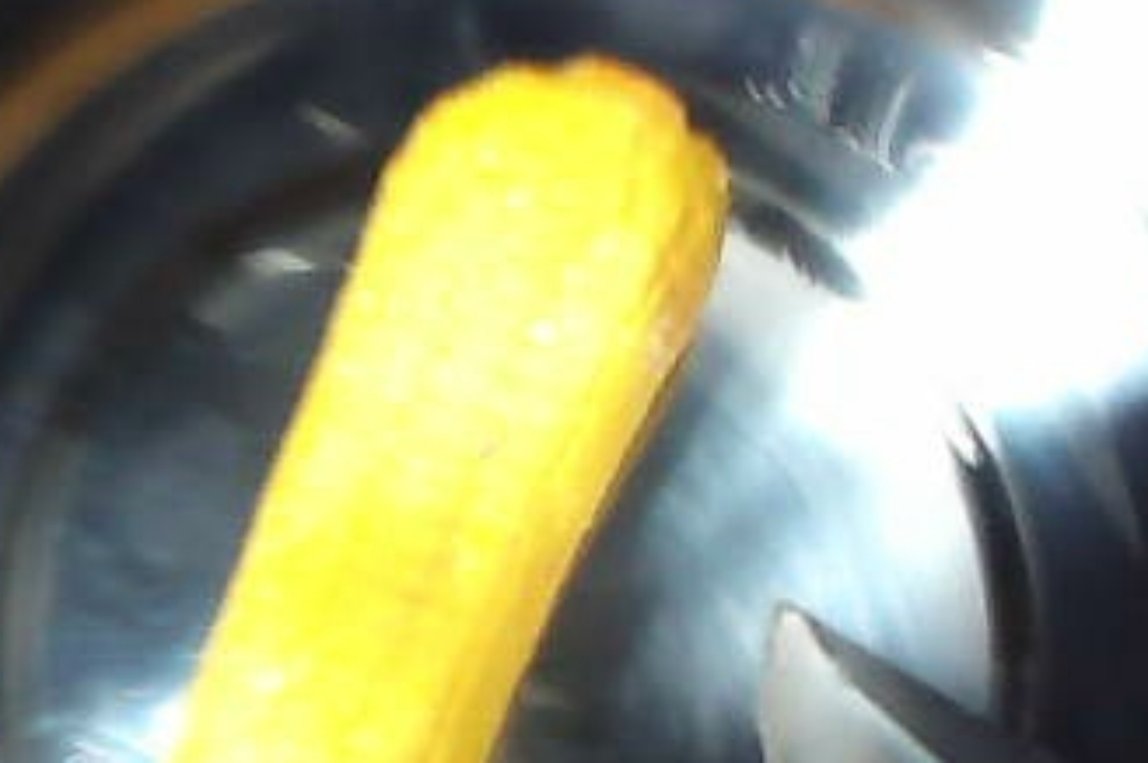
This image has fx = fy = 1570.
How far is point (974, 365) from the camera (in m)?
0.194
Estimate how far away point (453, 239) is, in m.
0.173
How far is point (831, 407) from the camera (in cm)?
20.7
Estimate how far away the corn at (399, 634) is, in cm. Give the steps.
True size ~ 3.3 cm
Opposite edges: (237, 572), (515, 678)
Size in pixels = sqrt((515 - 237)**2 + (678 - 572)**2) = 298 px
Depth = focal length * true size / size in pixels = 1570 * 3.3 / 298 = 17.4 cm
